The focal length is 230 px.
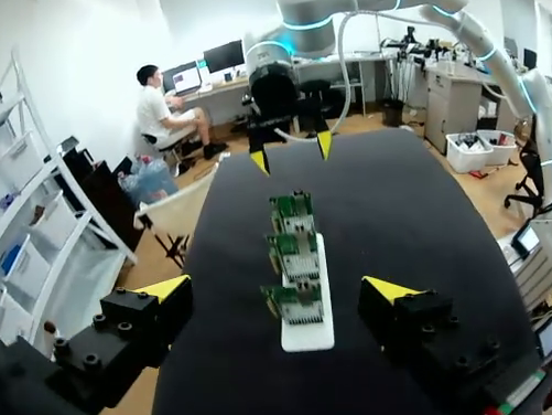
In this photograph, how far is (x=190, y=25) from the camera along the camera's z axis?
216.6cm

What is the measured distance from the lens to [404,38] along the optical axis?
5.375 feet

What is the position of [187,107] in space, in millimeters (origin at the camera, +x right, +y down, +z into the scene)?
(-1191, -1331, 2755)

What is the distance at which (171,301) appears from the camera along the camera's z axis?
0.268 feet

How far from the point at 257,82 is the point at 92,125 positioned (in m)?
2.281

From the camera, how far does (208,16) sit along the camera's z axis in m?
2.083

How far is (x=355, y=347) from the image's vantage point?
0.956 feet

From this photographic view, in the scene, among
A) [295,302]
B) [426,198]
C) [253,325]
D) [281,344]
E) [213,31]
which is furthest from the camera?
[213,31]

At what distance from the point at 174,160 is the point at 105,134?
0.939 m

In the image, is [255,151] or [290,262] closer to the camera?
[290,262]

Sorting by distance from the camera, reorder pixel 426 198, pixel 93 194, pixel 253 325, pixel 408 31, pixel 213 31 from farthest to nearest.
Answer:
1. pixel 213 31
2. pixel 408 31
3. pixel 93 194
4. pixel 426 198
5. pixel 253 325

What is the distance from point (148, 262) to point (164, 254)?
0.159 metres

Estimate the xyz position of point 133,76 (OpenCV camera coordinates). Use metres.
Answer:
(-1.775, -1.595, 2.140)

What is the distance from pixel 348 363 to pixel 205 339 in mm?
239

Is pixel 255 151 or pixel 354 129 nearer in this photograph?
pixel 255 151

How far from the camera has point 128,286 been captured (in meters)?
1.398

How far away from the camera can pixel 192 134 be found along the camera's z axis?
249.3cm

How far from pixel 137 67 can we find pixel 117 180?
175.7 cm

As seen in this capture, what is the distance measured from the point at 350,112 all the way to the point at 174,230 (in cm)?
256.2

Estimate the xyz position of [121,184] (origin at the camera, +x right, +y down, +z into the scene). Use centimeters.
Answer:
(-133.0, -17.8, 167.5)

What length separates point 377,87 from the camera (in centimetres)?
247.1

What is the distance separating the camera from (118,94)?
6.390ft

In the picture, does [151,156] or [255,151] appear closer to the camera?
[255,151]
